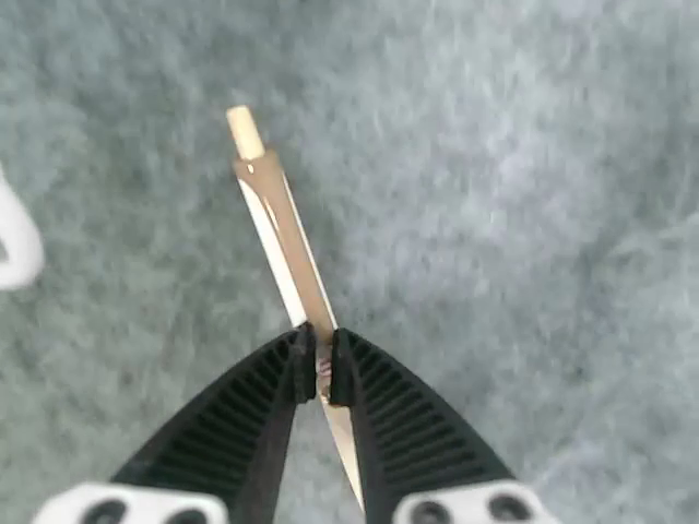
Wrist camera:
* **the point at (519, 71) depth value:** 0.125 m
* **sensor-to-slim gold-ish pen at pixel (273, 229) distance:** 0.120 m
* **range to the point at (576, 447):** 0.140 m
